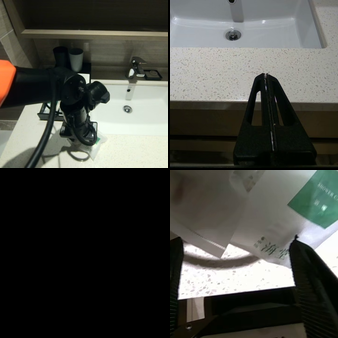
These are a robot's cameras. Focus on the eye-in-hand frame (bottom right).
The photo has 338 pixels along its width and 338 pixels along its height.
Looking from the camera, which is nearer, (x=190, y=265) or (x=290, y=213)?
(x=290, y=213)

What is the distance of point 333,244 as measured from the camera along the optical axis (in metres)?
0.19

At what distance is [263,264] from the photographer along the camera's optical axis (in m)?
0.20

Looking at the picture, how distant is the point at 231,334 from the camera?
37.2 cm

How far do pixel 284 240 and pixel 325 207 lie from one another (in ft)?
0.09

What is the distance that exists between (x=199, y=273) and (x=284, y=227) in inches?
3.18

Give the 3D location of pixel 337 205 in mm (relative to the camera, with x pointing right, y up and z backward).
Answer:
(44, 26, -140)

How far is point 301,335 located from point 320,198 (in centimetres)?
27.6

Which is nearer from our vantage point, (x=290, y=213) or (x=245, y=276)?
(x=290, y=213)

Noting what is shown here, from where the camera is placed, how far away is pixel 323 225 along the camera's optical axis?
14.7 cm

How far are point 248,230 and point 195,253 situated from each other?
5.1 cm

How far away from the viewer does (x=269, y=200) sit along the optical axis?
0.13 m

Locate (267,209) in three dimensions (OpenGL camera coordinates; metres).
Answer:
(0.007, 0.024, -0.135)

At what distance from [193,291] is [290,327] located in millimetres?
222

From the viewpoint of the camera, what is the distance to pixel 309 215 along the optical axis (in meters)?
0.14

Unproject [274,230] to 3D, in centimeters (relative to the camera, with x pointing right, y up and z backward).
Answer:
(1.1, 1.3, -14.4)

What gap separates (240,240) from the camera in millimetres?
149

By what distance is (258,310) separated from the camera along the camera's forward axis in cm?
41.8

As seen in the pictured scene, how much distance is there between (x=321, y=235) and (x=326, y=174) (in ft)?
0.12

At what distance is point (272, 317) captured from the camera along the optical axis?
0.40m
